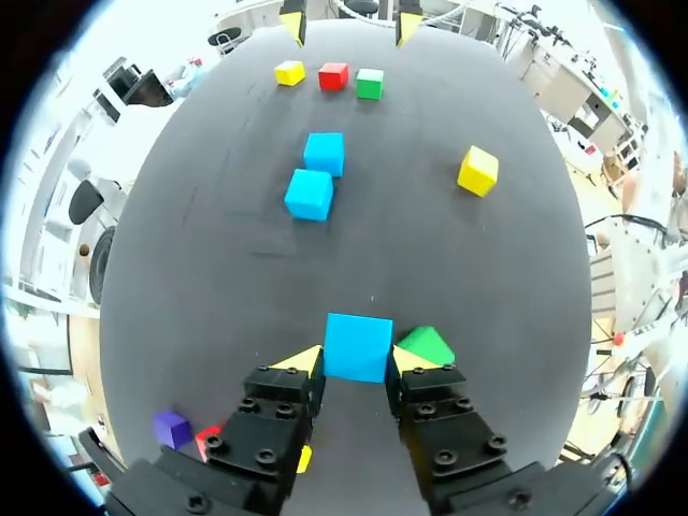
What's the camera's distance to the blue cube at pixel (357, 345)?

It's about 0.10 m away.

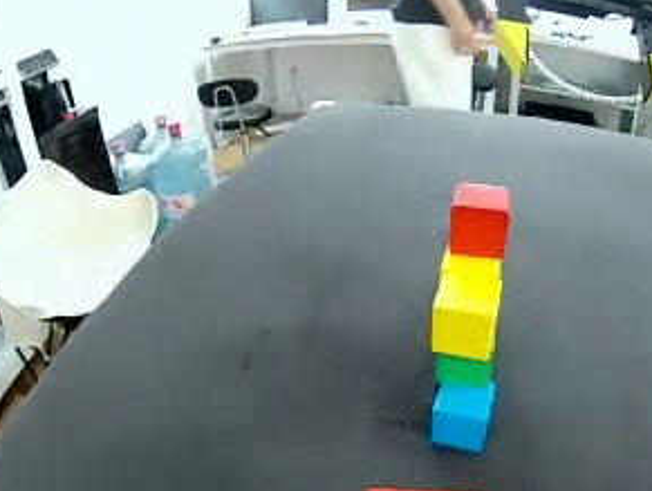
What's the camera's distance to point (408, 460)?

It's about 0.24 m away.

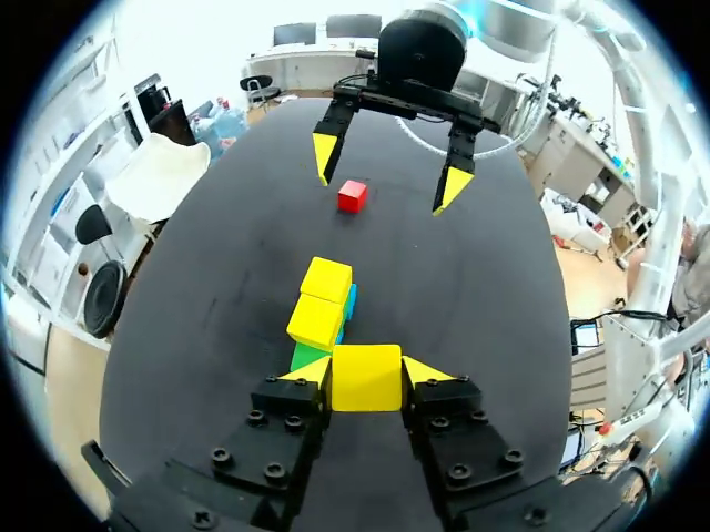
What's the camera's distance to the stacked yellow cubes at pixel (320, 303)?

It's about 0.16 m away.

